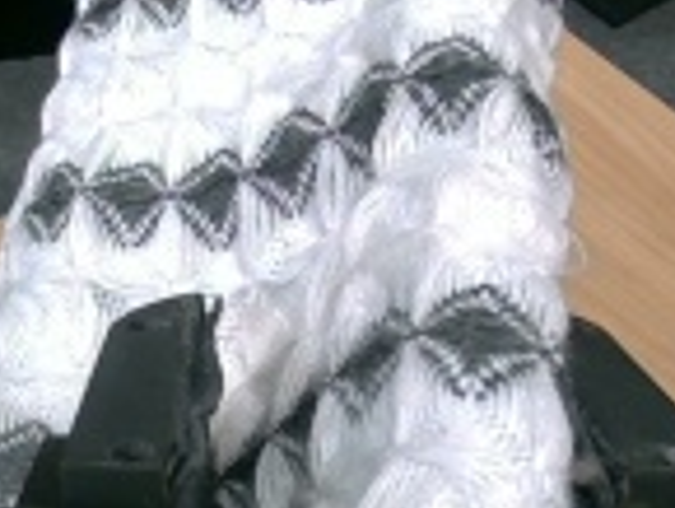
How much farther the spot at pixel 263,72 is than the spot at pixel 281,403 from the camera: 0.029 m.
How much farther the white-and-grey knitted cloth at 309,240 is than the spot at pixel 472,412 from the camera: 0.022 m.
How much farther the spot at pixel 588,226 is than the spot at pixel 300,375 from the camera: 0.412 m.
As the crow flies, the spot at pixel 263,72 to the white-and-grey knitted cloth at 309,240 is 0.028 m.
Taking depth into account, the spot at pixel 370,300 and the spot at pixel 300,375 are 0.010 m apart.
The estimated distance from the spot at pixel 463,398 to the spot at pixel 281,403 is 0.019 m.
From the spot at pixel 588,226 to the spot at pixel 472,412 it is 0.440 m.
